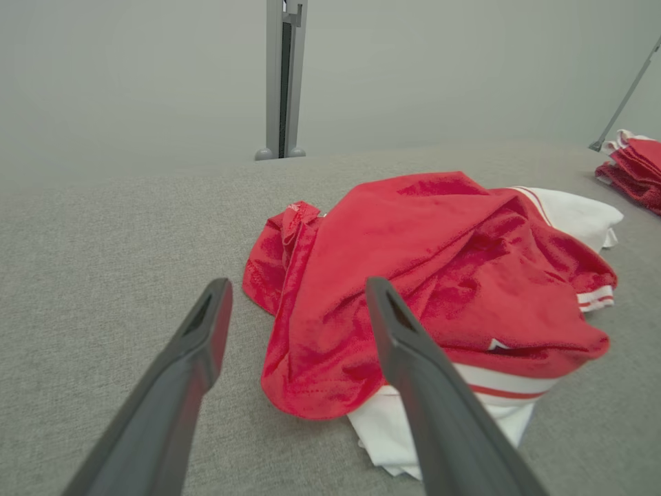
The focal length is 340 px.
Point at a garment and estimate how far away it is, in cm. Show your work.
Location: (418, 276)
Endpoints: (254, 302), (609, 346)
Size in pixels = sqrt((609 - 254)**2 + (346 - 302)**2) = 358 px
Actual size ~ 20.3 cm
Distance = focal length * actual size / size in pixels = 340 * 20.3 / 358 = 19.3 cm
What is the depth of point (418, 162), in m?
0.441
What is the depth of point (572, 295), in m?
0.189
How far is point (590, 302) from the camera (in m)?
0.244
